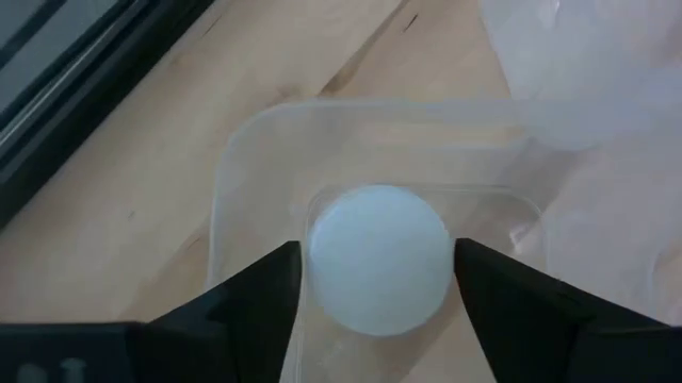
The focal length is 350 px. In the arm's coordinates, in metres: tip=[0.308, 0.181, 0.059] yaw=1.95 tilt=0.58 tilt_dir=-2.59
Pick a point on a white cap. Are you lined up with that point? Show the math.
White cap: at (379, 259)
Spot straight below the gripper: (376, 255)
Gap right in the image ≈ 0.001 m
Gap up in the image ≈ -0.002 m
Image right, in the arm's axes = (cos(yaw), sin(yaw)) = (cos(1.95), sin(1.95)) = (-0.370, 0.929)
Image up, in the arm's axes = (-sin(yaw), cos(yaw)) = (-0.929, -0.370)
Move = gap right · image right + gap up · image up = 0.001 · (-0.370, 0.929) + (-0.002) · (-0.929, -0.370) = (0.001, 0.002) m
New position = tip + move = (0.308, 0.181) + (0.001, 0.002) = (0.309, 0.183) m
Length of the move = √(0.001² + 0.002²) = 0.002 m
Lined up (within 0.02 m)? 0.002 < 0.02, so yes
